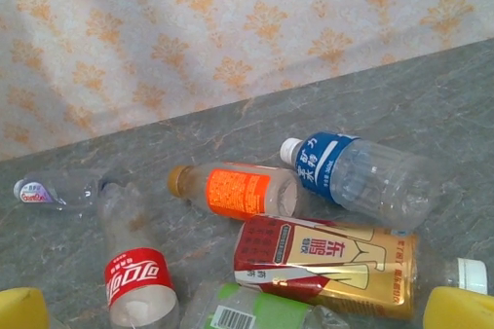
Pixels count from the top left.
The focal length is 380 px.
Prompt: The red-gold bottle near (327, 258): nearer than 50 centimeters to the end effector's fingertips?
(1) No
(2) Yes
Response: 2

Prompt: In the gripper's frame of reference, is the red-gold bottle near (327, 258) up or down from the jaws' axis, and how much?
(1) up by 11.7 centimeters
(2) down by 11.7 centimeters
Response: 2

